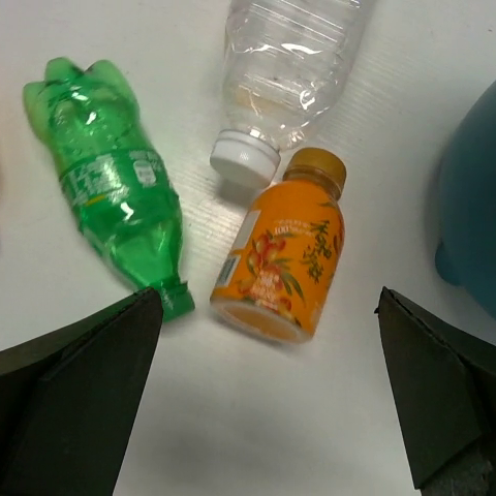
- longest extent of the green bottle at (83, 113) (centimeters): 15.7
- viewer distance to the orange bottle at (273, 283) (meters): 0.203
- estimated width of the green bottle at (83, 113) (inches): 2.1
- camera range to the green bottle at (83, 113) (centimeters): 22.2
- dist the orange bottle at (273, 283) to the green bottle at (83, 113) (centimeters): 14.2
